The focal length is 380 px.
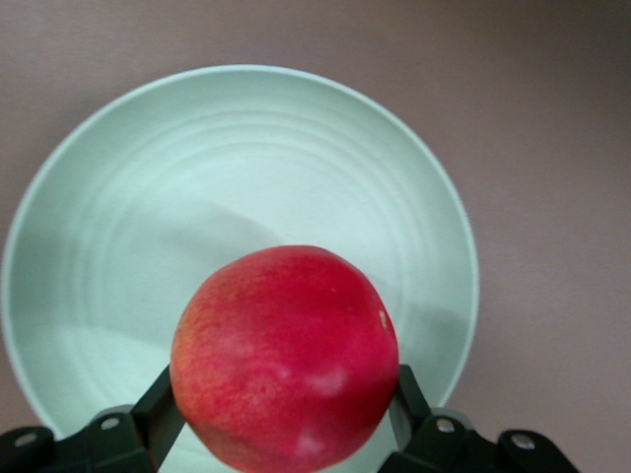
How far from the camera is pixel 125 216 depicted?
7.42 inches

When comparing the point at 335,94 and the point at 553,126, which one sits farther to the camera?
the point at 553,126

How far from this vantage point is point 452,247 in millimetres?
197

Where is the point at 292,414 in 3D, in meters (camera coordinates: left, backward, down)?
(0.007, -0.108, 0.050)

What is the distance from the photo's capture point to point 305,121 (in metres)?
0.19

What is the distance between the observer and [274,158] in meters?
0.20

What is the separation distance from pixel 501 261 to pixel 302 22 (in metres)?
0.17

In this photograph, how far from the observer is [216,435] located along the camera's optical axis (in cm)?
11.3

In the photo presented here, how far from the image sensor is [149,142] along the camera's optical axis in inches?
7.11

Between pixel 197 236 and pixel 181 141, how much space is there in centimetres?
4.8

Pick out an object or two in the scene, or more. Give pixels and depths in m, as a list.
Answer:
- red fruit [285,358]: 0.110 m
- mint plate [119,198]: 0.186 m

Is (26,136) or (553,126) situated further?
(553,126)

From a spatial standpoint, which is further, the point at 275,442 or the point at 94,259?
the point at 94,259

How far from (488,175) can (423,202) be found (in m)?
0.05

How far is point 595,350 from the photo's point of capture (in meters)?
0.24

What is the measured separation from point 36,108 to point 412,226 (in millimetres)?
195

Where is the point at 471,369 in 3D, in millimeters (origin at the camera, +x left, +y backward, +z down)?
(-94, -232, 80)

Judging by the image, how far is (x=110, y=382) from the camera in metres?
0.20
